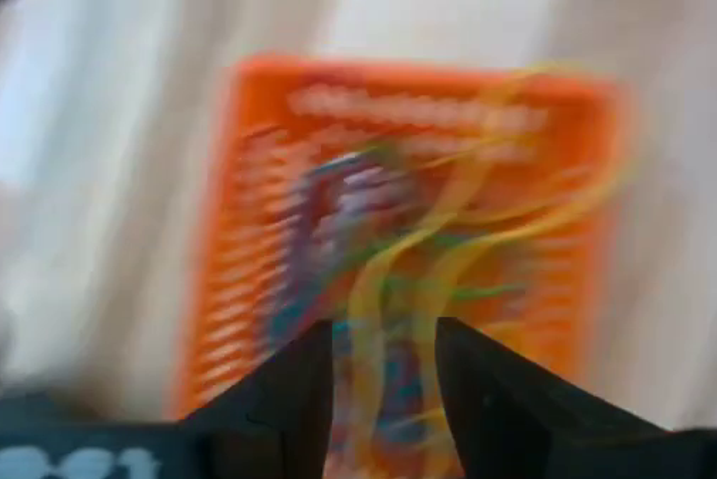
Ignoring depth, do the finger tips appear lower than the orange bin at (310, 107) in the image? yes
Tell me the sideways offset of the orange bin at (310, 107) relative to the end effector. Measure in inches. 0.9 to the left
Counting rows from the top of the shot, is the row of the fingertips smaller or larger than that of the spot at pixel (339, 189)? larger
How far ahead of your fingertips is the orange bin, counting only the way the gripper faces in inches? 2.9
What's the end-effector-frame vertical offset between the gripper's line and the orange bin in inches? 2.0 up
